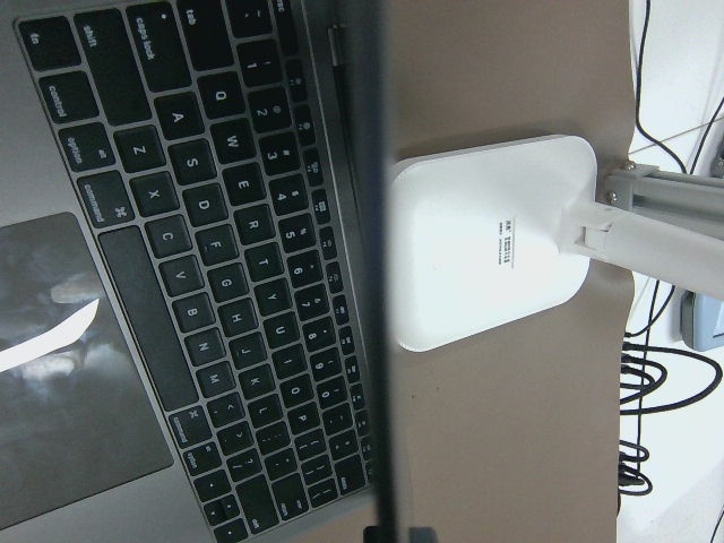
Operator: Which one is deeper in the image, the spot at (197, 20) or the spot at (565, 477)?
Robot: The spot at (565, 477).
Operator: What's the distance from my viewpoint to the spot at (209, 282)?
Robot: 26.0 centimeters.
Operator: Can you tell how far the spot at (669, 272) is from the camera?
Robot: 28.5 centimeters.
Operator: The spot at (476, 242) or the spot at (569, 502), farther from camera?
Robot: The spot at (569, 502).
Operator: Tell me the distance from the camera to the spot at (465, 270).
Robot: 32.5 centimeters.
Operator: Measure the straight-line distance from the spot at (569, 502) to the spot at (669, 272).
Robot: 30.6 centimeters.
